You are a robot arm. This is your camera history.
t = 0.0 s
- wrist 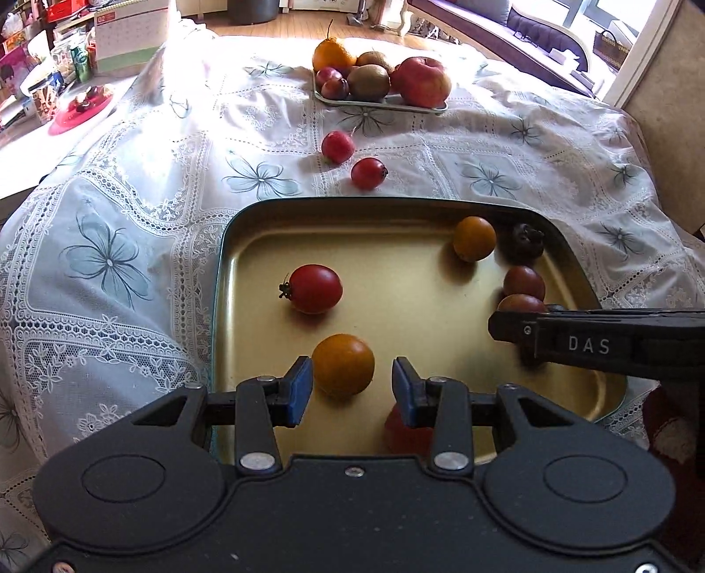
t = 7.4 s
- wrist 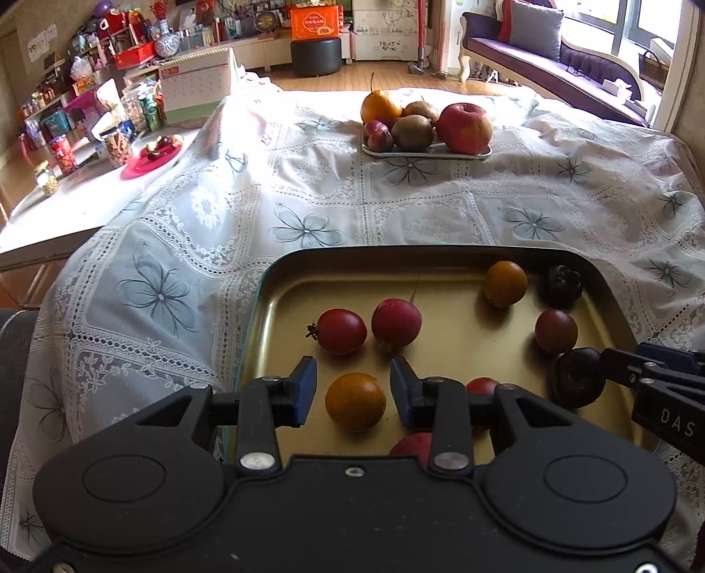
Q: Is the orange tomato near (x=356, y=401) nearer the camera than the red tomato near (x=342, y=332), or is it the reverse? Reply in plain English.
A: The orange tomato, it seems.
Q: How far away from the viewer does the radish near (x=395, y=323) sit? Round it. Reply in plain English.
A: 23 centimetres.
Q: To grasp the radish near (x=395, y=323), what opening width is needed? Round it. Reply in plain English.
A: Around 4 centimetres across.
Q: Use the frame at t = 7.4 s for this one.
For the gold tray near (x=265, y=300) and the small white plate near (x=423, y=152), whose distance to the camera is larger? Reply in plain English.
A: The small white plate is the more distant one.
